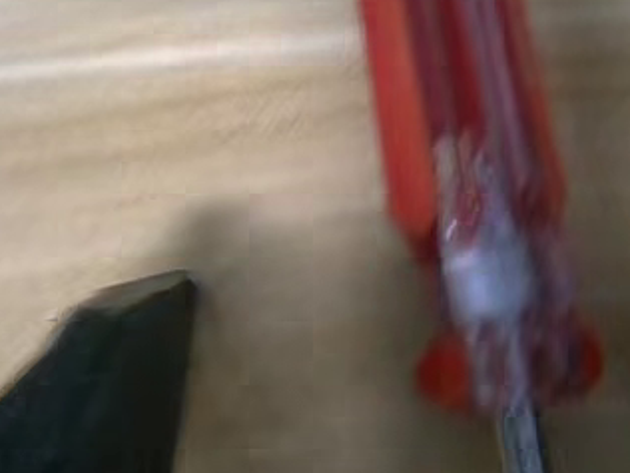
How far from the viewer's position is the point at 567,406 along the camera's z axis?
98 mm

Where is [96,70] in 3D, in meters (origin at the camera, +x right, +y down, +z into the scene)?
(-0.034, -0.026, 0.127)

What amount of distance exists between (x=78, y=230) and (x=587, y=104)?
0.253 feet

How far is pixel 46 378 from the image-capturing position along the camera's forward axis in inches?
2.91

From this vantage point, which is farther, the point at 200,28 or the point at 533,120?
the point at 200,28

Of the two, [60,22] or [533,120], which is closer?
[533,120]

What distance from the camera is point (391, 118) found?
10.3cm

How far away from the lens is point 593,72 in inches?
4.45

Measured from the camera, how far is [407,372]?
0.341 feet

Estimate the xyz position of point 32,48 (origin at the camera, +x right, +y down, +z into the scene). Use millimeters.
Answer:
(-45, -30, 130)

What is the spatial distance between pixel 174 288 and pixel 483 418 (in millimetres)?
42

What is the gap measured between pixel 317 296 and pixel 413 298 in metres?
0.013

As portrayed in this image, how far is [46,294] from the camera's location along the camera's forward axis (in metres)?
0.117

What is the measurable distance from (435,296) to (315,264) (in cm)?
1.7

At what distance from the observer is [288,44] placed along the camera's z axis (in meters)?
0.123

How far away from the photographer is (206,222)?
0.116 meters

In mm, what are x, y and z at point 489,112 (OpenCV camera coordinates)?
(22, -15, 97)

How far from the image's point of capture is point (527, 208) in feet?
0.307

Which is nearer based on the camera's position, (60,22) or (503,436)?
(503,436)

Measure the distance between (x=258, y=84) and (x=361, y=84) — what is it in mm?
16
